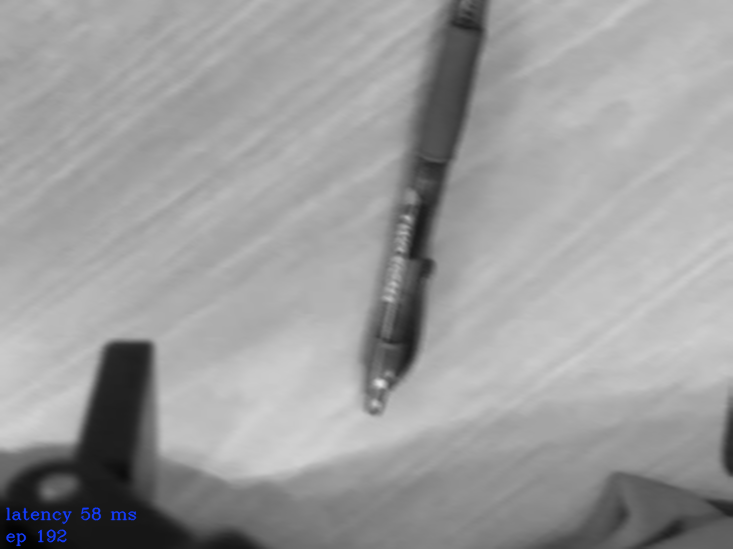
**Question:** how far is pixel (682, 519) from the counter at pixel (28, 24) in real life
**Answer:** 26.0 cm

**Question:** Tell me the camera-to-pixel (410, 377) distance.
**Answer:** 34.4 cm

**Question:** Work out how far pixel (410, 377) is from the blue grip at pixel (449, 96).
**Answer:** 9.8 cm

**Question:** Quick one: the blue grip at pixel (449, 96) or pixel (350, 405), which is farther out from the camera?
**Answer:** pixel (350, 405)

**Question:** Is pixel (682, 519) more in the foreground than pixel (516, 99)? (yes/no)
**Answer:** no

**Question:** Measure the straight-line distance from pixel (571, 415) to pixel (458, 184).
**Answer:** 9.4 cm

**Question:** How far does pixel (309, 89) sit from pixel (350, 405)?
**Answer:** 10.6 cm

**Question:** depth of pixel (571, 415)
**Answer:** 35.9 cm

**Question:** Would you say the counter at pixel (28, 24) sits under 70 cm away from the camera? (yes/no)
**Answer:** yes

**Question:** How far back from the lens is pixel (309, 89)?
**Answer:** 29.6 cm

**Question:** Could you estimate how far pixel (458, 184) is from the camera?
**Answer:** 31.5 cm

